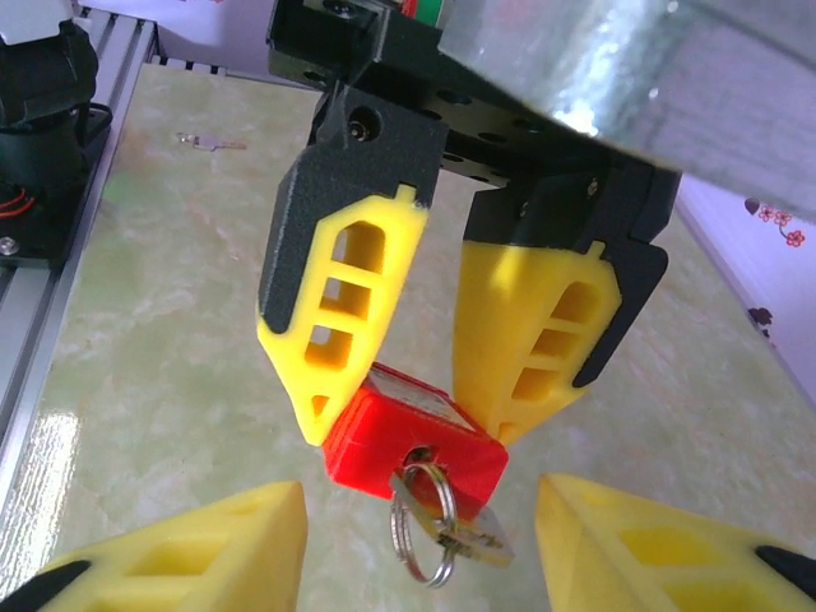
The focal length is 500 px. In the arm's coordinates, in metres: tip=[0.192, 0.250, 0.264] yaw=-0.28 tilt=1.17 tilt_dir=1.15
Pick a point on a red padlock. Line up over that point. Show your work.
Red padlock: at (400, 421)
Going straight down, the gripper lands at: (420, 501)
Offset right in the image ≈ -0.003 m
Offset up in the image ≈ 0.018 m
Image right, in the arm's axes = (cos(yaw), sin(yaw)) = (cos(-0.28), sin(-0.28)) = (0.961, -0.276)
Image up, in the arm's axes = (-sin(yaw), cos(yaw)) = (0.276, 0.961)
Move = offset right * image right + offset up * image up = -0.003 * (0.961, -0.276) + 0.018 * (0.276, 0.961) = (0.002, 0.018) m
Target = tip + move = (0.192, 0.250) + (0.002, 0.018) = (0.194, 0.268) m
Distance to move = sqrt(0.002^2 + 0.018^2) = 0.018 m
Lined up before the move (within 0.02 m)? 0.018 < 0.02, so yes
